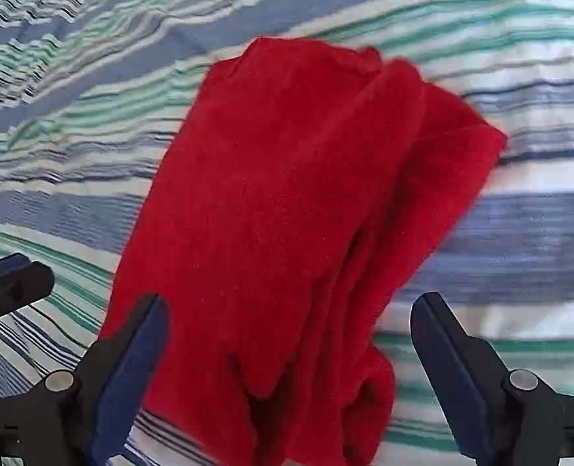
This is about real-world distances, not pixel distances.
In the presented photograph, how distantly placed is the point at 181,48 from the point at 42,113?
1.013 feet

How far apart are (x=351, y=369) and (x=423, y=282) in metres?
0.049

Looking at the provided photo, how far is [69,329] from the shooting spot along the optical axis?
0.944 ft

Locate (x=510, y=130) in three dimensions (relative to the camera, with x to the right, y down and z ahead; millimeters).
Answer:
(106, -46, 166)

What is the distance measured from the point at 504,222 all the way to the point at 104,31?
1.923 ft

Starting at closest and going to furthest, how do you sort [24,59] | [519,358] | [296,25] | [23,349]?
[519,358], [296,25], [23,349], [24,59]

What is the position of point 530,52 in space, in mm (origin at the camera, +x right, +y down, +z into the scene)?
(129, -91, 169)

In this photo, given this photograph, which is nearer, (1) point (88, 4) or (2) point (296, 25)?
(2) point (296, 25)

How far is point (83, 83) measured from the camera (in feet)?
1.521

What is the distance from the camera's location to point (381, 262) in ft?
0.515

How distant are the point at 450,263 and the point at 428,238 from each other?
0.018m

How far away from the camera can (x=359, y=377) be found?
0.150 m

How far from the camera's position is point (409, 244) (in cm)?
15.7

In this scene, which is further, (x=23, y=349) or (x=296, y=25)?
(x=23, y=349)

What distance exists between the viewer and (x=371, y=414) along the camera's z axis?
14.7 centimetres

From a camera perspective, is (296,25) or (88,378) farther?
(296,25)

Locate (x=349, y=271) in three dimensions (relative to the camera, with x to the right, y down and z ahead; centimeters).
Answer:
(2.4, 1.5, 15.3)

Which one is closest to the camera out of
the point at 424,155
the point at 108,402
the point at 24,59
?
the point at 108,402

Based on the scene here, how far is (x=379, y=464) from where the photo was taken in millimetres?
144

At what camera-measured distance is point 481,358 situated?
8.1 centimetres

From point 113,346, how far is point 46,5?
0.891 m

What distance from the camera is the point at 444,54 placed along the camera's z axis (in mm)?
199

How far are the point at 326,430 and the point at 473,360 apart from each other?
0.277ft
